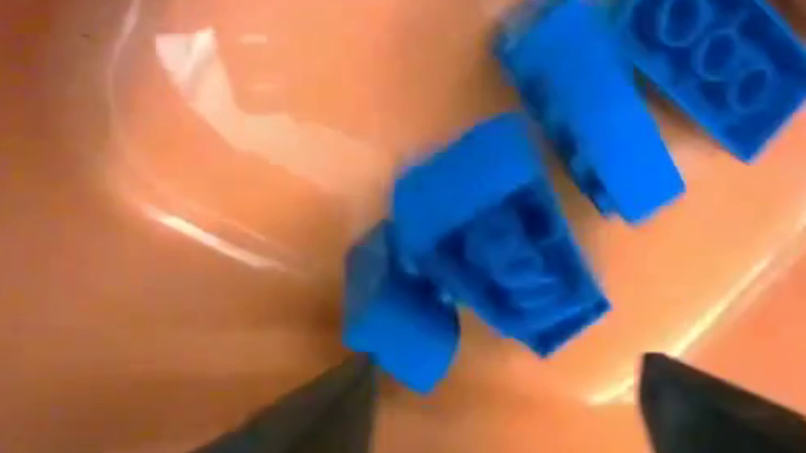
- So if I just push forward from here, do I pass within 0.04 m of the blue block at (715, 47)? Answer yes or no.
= no
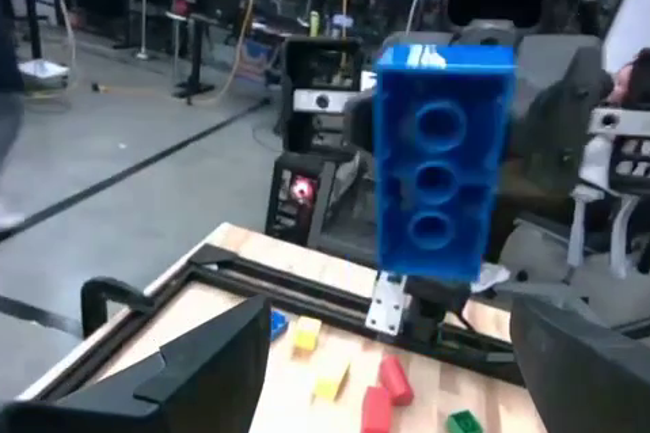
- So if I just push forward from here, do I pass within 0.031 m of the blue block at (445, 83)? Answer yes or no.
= no
